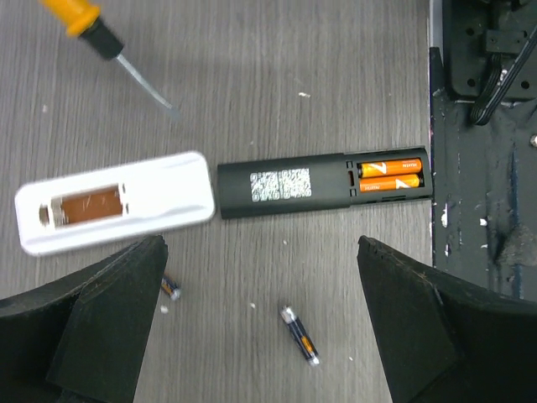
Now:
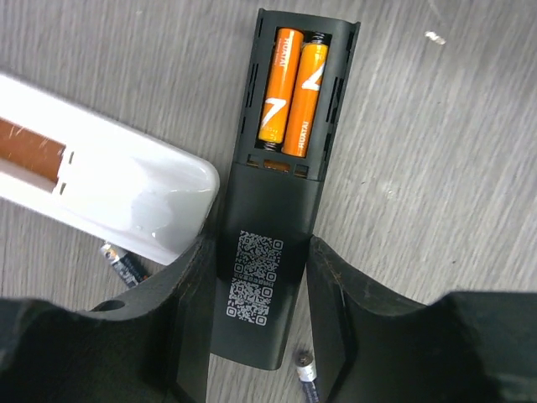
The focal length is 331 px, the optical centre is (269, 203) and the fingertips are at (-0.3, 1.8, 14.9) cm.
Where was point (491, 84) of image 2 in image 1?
[341, 110]
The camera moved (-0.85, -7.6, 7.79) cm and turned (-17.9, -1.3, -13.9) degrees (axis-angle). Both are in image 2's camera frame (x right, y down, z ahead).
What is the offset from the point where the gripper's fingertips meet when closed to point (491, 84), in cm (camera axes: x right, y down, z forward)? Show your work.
Same point in image 1: (341, 110)
Lens distortion: small
Without the rotation = (341, 110) rotated by (17.9, 1.3, 13.9) degrees = (397, 9)
Disparity in x = 397 - 491 = -94 px
Pixels from centre = 397 - 269 = 128 px
Depth = (focal length · move right - pixels from centre · move ahead) / disparity = (331 · (-0.85) - 128 · 7.79) / (-94) = (-281.35 - 997.12) / (-94) = -1278.47 / (-94) = 13.6 cm
Right of the camera ≈ 9.3 cm
Down from the camera ≈ -5.0 cm
Offset = (right, down, depth) - fingertips = (9.3, -5.0, 13.6) - (-0.3, 1.8, 14.9) = (9.6, -6.8, -1.3) cm
Between the fingers? no
